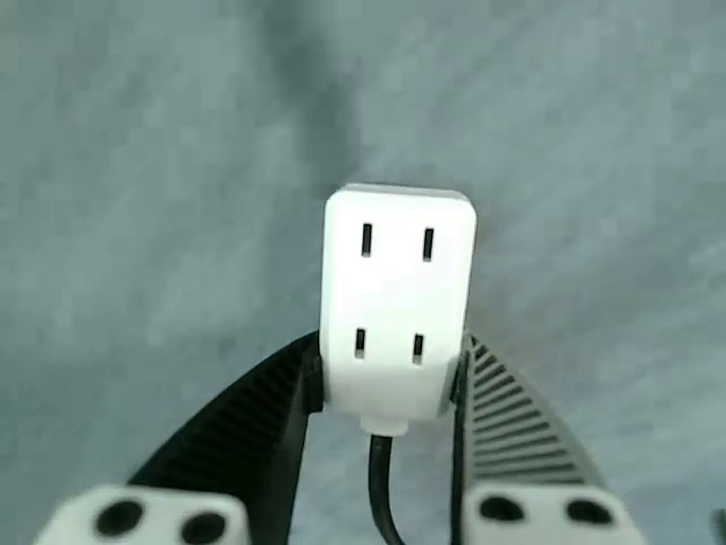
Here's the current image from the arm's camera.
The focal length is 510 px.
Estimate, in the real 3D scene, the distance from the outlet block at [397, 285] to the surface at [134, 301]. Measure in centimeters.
Around 6.1 cm

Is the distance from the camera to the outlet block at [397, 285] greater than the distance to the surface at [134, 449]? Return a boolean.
False

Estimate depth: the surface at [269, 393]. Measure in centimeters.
Around 10.4 cm

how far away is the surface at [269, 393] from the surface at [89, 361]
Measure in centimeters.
Around 5.1 cm

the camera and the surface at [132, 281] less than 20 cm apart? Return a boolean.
True

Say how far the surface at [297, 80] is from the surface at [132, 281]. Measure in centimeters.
Around 5.8 cm

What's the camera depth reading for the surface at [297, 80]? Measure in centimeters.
Around 10.1 cm

